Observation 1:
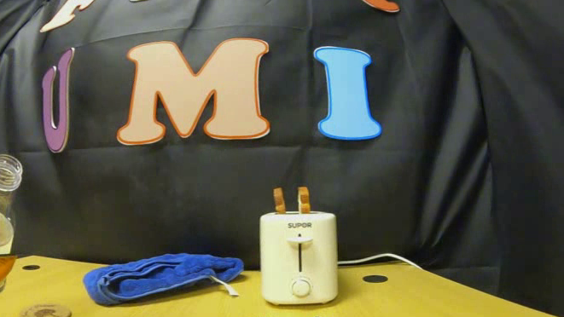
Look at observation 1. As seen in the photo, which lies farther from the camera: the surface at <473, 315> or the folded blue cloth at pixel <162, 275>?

the folded blue cloth at pixel <162, 275>

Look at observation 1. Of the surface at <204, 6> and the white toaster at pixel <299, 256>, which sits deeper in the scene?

the surface at <204, 6>

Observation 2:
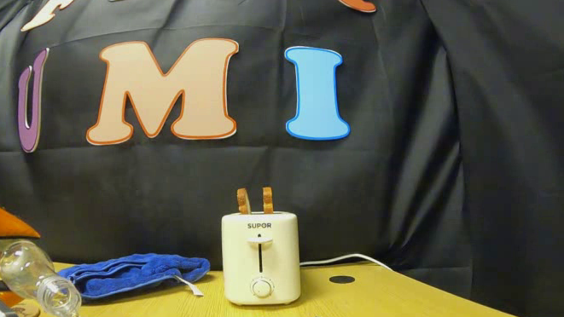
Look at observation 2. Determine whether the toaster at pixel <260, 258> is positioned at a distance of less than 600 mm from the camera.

yes

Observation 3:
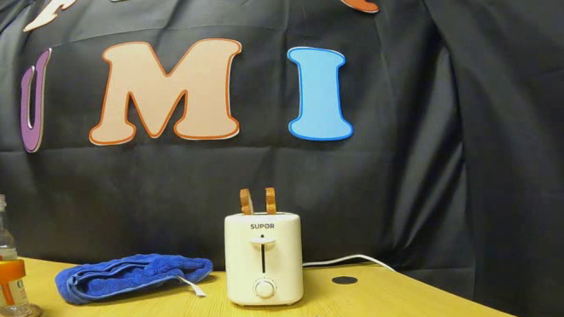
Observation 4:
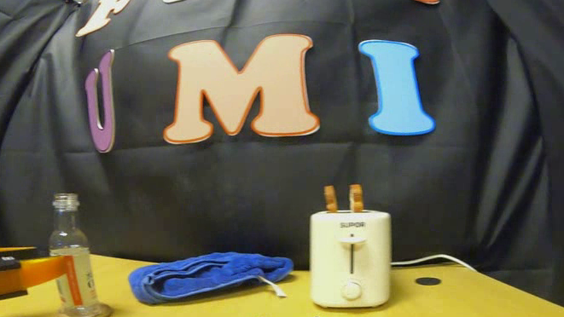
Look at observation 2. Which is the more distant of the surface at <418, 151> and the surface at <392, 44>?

the surface at <392, 44>

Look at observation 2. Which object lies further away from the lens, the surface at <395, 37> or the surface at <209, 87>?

the surface at <395, 37>

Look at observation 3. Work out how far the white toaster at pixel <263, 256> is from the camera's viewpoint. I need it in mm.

413 mm

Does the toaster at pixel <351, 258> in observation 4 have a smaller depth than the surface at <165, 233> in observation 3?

yes

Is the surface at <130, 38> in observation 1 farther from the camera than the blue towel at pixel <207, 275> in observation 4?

yes

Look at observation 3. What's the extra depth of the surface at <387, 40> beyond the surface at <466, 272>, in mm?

247 mm

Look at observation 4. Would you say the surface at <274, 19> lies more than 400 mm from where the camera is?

yes

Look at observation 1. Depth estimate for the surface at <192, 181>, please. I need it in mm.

654 mm

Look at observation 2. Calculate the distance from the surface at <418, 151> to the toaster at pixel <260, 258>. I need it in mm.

535 mm

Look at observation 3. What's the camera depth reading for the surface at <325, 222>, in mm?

676 mm

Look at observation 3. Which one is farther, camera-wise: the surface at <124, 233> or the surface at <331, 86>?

the surface at <331, 86>

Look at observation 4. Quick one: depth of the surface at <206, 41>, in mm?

712 mm

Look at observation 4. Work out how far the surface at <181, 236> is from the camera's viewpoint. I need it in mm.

673 mm

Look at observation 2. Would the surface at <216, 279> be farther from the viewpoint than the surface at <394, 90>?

no

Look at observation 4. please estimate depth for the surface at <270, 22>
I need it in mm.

730 mm

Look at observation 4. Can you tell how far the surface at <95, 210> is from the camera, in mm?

677 mm

